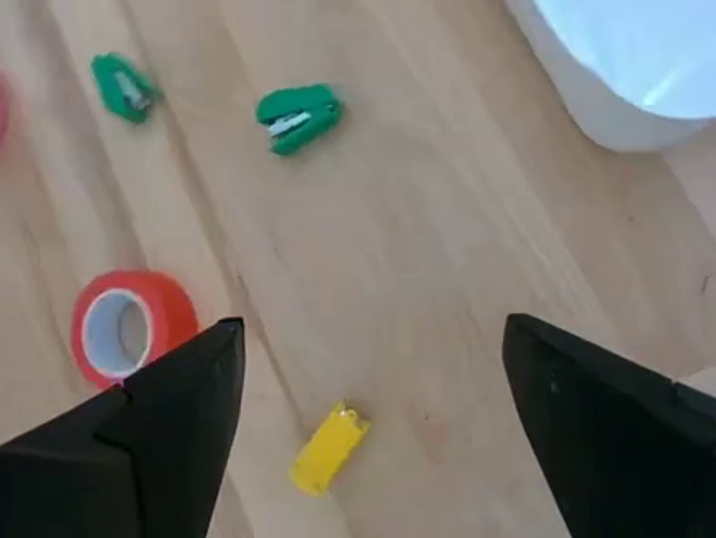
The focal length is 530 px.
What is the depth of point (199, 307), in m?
0.273
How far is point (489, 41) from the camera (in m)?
0.234
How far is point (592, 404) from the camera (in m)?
0.077
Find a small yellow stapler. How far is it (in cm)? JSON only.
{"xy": [326, 446], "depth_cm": 22.6}
